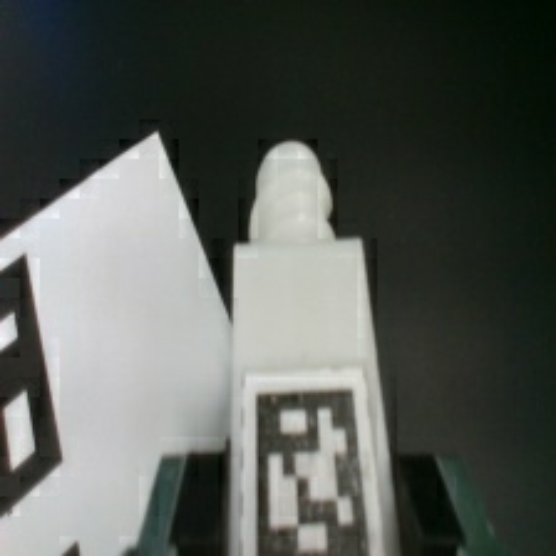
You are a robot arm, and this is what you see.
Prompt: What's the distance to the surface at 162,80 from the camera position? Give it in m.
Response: Estimated at 0.162 m.

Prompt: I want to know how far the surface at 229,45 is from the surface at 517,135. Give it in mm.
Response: Close to 117 mm.

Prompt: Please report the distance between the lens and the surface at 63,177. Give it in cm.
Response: 14.2 cm or so.

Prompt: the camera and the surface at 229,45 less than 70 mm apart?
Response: no

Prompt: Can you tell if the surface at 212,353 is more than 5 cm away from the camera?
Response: yes

